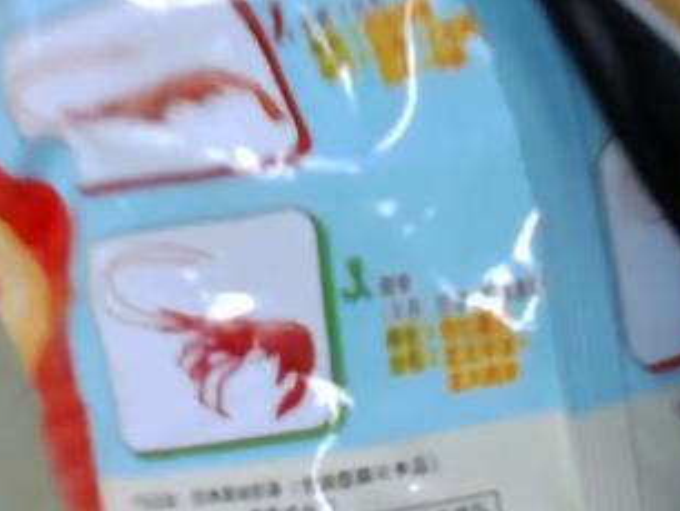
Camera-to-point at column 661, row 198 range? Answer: 170 mm.
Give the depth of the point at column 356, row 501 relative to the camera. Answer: 168 mm.
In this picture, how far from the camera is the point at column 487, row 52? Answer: 167 mm.
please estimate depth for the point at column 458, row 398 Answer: 167 mm.
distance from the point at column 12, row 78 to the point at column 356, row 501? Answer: 69 mm.
